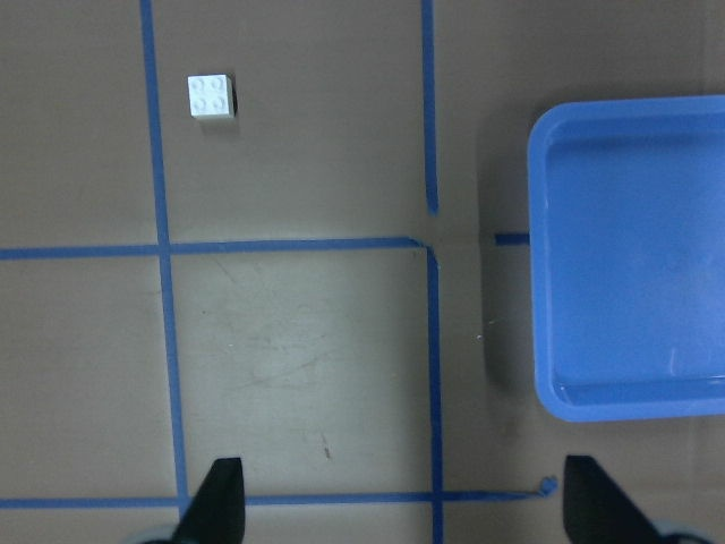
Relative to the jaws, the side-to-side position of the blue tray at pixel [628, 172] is 19.0 cm right.
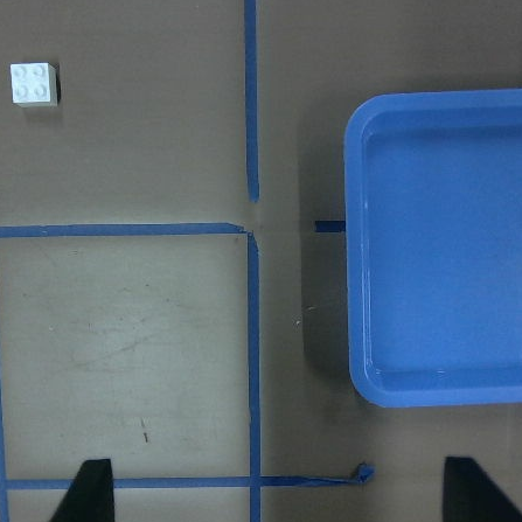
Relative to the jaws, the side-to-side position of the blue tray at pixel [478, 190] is 20.0 cm right.
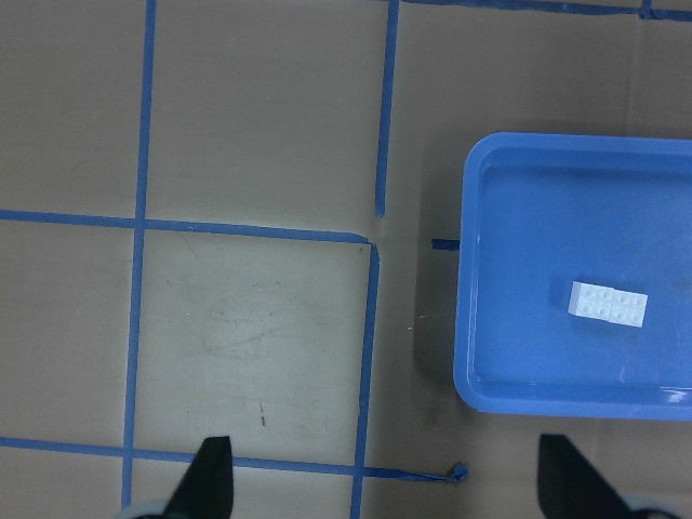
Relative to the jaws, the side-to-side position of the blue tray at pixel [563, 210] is 20.0 cm right.
